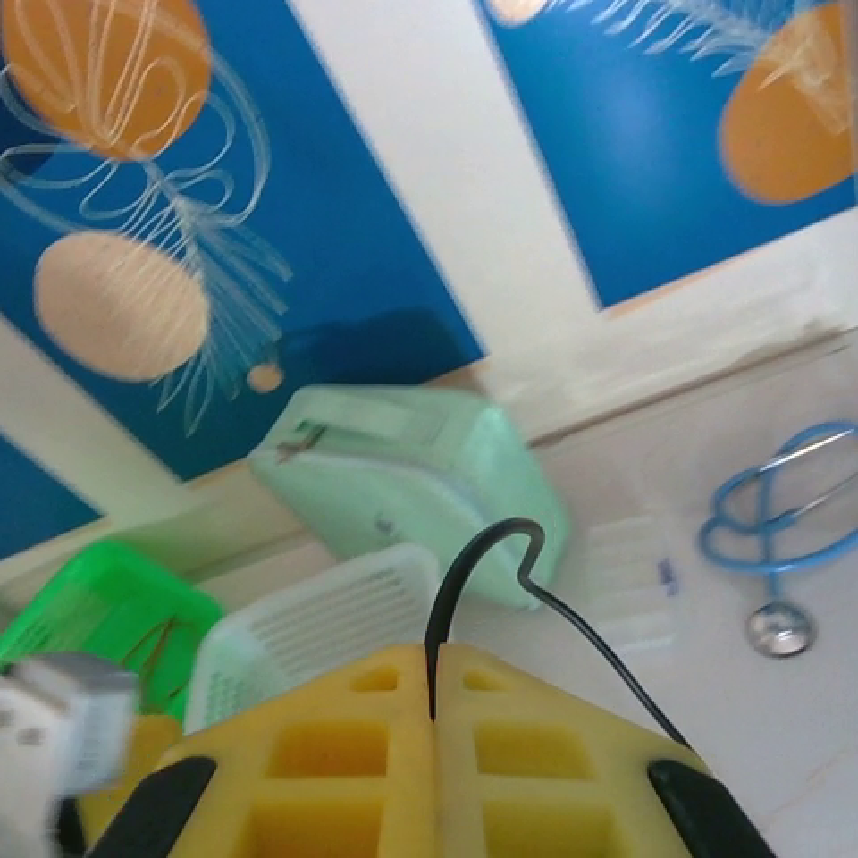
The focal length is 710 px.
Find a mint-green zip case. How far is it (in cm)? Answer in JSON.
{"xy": [379, 465], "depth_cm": 55.6}
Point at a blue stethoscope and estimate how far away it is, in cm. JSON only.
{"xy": [780, 630], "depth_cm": 54.6}
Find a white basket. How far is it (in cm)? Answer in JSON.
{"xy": [372, 603], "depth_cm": 68.0}
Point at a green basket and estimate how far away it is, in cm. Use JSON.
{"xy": [113, 606], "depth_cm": 96.2}
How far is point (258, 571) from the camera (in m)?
0.890
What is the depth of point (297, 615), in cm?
69.7
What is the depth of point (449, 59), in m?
0.550
